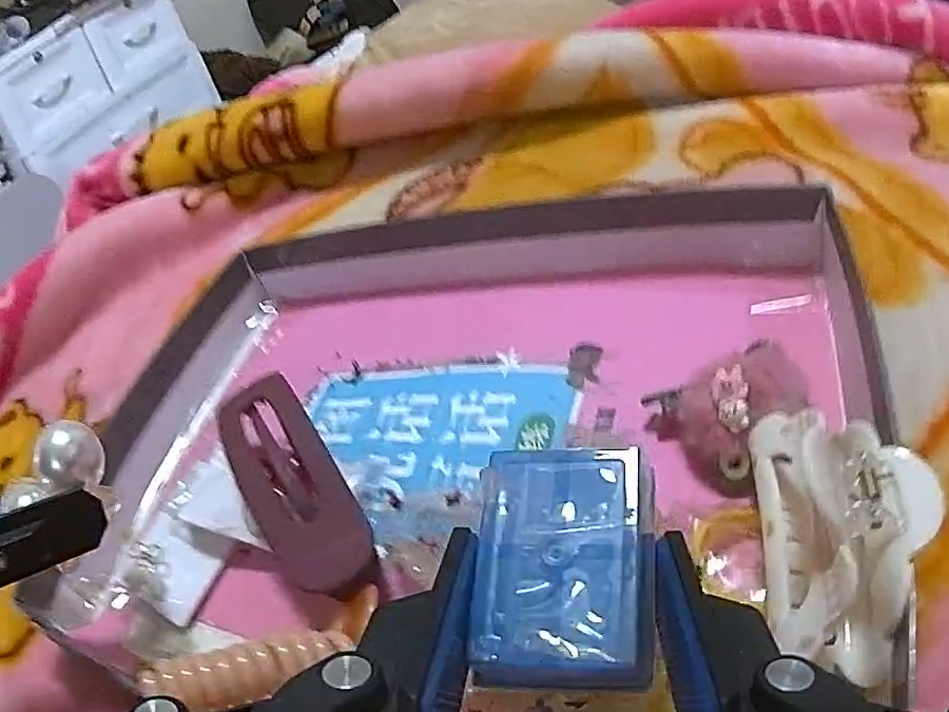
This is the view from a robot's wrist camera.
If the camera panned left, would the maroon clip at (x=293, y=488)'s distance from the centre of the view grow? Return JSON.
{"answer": "no"}
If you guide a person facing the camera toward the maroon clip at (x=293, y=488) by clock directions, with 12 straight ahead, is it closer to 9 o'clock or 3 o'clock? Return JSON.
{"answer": "3 o'clock"}
